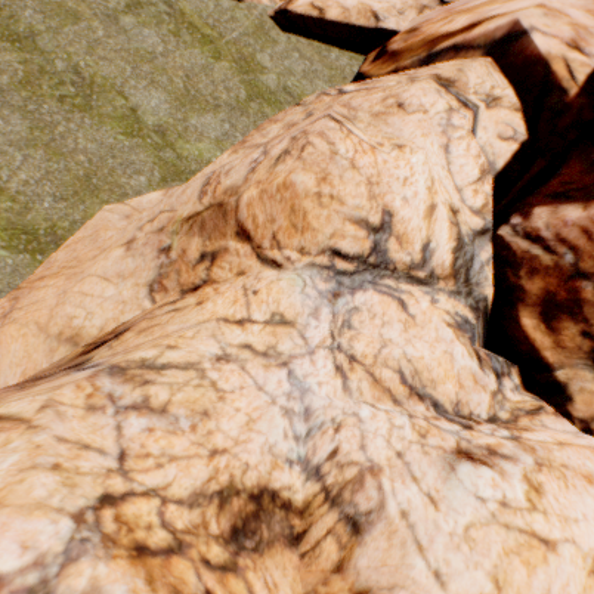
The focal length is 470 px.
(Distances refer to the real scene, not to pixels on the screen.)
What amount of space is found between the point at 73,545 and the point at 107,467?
0.83 metres

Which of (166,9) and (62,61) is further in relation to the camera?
(166,9)

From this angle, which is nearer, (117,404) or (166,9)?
(117,404)

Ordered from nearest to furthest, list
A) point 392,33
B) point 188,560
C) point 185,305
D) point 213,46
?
point 188,560
point 185,305
point 213,46
point 392,33

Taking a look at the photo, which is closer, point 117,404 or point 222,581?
point 222,581

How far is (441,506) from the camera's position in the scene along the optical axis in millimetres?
4009

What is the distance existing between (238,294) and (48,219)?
15.6 ft

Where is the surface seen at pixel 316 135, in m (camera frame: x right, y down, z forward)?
(0.29, -2.25, 6.43)

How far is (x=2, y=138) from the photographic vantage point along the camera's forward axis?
353 inches

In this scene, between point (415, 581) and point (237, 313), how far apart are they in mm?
3271

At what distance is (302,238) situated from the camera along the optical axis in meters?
6.26

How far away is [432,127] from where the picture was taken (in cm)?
713

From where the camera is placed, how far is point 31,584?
2.33 metres

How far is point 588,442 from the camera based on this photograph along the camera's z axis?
16.4 feet

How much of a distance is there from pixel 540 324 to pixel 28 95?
33.1 ft

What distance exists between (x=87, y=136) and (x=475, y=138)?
7.31 meters

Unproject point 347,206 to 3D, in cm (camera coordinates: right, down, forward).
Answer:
(68, -120, 612)

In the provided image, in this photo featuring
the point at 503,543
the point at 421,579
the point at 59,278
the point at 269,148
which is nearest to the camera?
the point at 421,579

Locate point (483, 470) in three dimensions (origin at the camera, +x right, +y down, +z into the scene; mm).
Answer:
(1744, 1597, 4367)

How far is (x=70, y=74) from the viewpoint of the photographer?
9847 mm

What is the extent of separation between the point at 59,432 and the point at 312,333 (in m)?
2.89

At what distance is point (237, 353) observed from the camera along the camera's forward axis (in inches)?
198

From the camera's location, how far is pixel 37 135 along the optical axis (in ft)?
29.9
